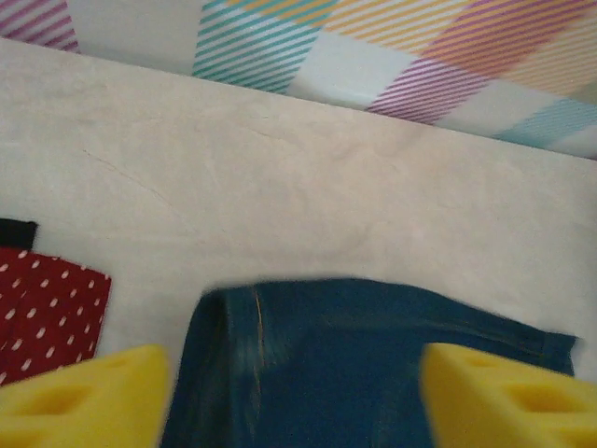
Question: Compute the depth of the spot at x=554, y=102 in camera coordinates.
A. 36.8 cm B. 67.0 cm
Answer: A

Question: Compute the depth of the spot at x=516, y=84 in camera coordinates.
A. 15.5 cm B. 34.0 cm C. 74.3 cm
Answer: B

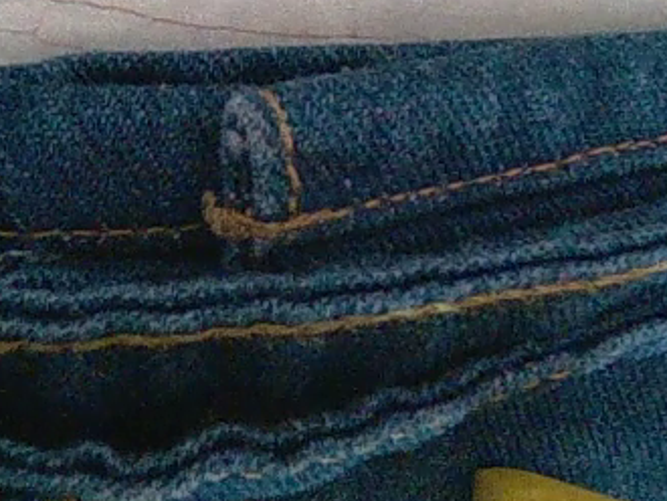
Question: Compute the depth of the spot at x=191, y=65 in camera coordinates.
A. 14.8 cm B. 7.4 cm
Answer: B

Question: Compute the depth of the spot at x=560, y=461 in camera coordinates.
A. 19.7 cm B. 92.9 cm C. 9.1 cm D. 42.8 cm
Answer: C

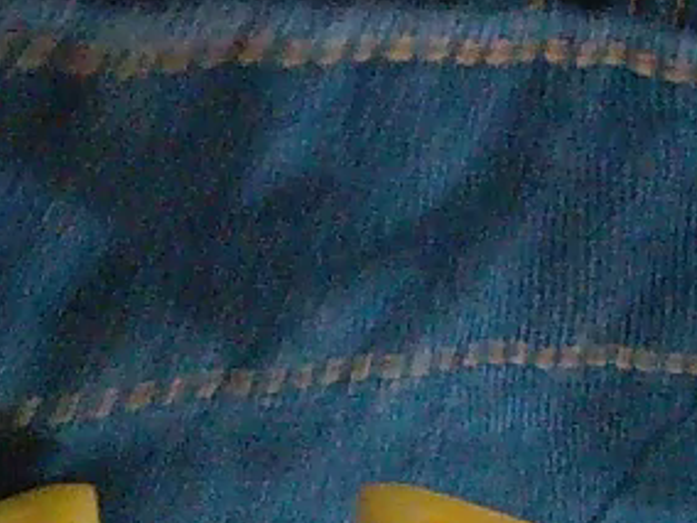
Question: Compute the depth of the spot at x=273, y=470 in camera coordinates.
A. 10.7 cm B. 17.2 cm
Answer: A

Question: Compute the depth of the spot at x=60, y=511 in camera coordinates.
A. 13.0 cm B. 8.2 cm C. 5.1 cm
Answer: B

